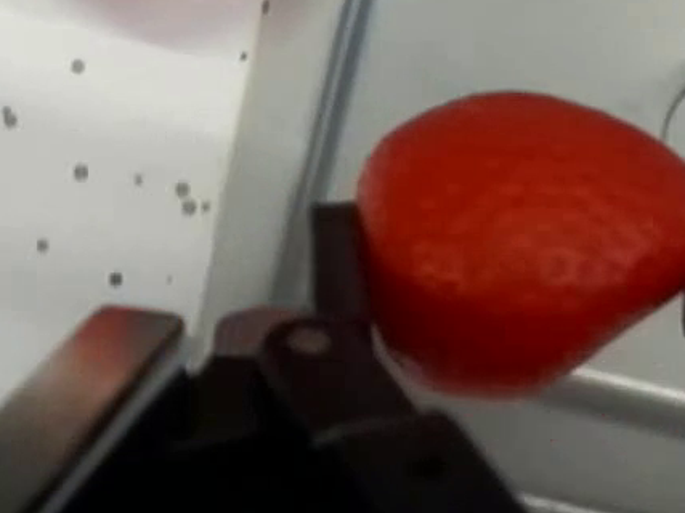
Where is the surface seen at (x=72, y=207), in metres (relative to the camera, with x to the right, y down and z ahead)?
(-0.058, -0.011, 0.252)

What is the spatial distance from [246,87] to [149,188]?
0.099 feet

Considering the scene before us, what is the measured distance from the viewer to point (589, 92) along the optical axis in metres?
0.300

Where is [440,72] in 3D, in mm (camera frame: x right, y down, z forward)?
(25, -47, 297)

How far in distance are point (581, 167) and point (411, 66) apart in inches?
6.02

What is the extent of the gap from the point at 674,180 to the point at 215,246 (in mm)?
118

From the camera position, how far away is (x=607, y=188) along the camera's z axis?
0.481ft

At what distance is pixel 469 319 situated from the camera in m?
0.143

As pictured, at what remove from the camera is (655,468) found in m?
0.293

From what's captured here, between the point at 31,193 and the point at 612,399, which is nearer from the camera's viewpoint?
the point at 31,193

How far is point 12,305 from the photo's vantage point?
0.256 metres

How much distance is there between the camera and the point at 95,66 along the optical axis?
0.807 feet

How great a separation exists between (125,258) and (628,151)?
0.133 meters

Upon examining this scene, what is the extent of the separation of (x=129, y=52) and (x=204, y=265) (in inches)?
1.91

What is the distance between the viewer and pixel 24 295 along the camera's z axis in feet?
0.840

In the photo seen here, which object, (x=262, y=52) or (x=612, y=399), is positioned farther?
(x=612, y=399)

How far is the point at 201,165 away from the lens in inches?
9.89

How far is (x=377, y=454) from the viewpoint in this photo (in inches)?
3.91

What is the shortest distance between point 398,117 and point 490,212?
15.6cm

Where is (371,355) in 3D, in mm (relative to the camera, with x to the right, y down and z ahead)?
(3, 10, 124)
